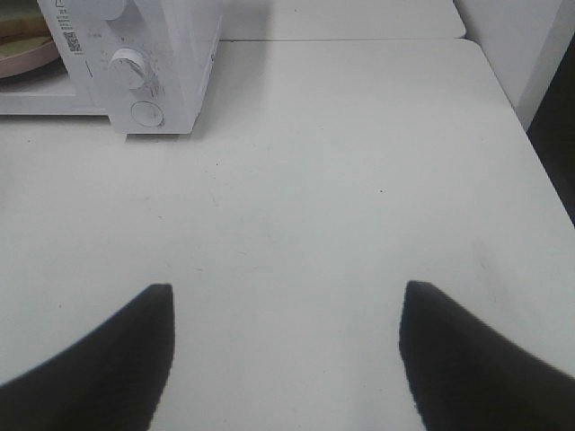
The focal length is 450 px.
**Question:** tool tip to the microwave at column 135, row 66, in tool frame
Give it in cm.
**Answer:** left by 14.4 / up by 3.5 / forward by 36.8

